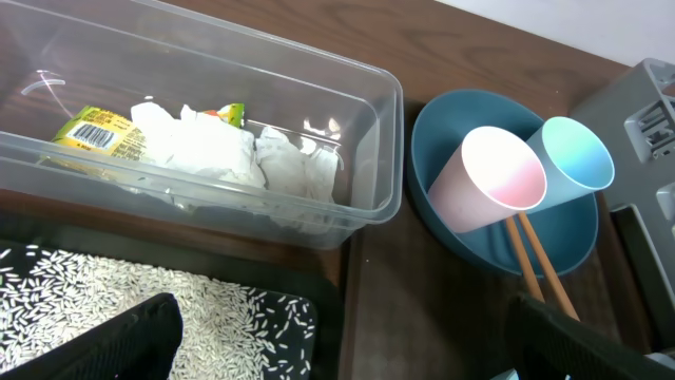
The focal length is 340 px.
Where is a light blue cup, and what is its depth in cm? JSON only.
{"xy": [573, 153], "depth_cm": 33.3}
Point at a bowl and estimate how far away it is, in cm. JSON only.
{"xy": [465, 110], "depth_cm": 37.7}
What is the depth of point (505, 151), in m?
0.295
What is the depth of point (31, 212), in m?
0.245
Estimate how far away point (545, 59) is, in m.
0.532
